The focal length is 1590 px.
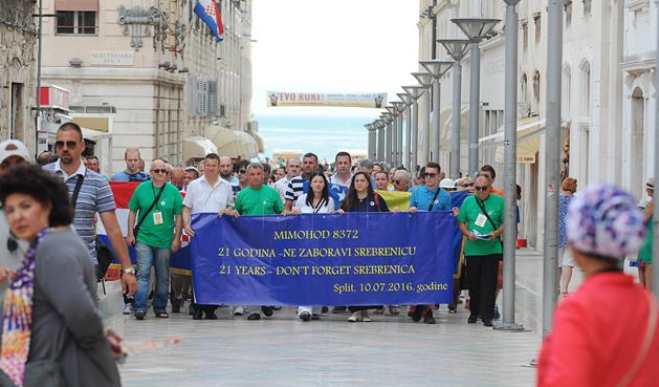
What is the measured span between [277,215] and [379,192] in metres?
2.48

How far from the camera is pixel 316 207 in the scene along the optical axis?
1777 cm

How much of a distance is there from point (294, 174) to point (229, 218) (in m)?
4.86

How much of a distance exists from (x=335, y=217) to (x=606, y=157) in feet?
35.6

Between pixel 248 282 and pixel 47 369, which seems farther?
pixel 248 282

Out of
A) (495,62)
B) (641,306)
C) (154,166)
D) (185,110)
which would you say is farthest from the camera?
(185,110)

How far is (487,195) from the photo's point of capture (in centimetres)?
1726

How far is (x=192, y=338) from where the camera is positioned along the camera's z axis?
15.5 meters

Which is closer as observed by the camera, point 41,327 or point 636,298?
point 636,298

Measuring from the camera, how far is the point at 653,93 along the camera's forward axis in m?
22.4

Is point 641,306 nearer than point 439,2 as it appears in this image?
Yes

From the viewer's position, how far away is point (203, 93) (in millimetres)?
62567

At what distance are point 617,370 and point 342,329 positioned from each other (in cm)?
1159

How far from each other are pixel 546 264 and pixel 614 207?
9.53 metres

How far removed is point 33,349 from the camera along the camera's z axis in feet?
20.2

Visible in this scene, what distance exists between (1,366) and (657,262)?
3.75 metres

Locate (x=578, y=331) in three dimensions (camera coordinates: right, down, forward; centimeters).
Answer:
(75, 42, 480)

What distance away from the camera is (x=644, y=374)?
495 centimetres

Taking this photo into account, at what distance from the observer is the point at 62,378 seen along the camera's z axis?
6.16m

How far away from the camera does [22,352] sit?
6.16m

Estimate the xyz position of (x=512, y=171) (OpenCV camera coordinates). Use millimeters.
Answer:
(1944, -233, 16886)

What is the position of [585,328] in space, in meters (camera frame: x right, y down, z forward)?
(0.77, 0.41, 4.80)

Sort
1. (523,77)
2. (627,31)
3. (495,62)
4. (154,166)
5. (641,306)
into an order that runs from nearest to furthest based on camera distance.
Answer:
1. (641,306)
2. (154,166)
3. (627,31)
4. (523,77)
5. (495,62)
